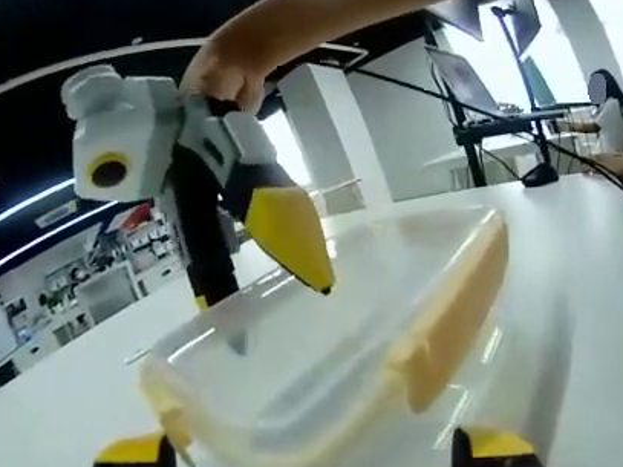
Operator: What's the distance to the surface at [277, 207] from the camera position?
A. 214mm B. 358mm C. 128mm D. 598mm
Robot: C. 128mm
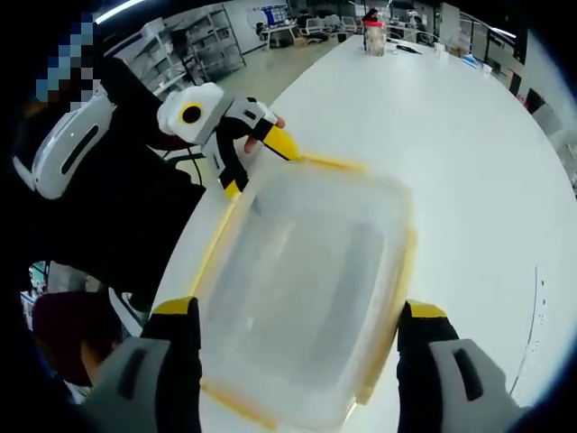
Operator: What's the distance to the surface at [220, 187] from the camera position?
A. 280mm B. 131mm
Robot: A. 280mm
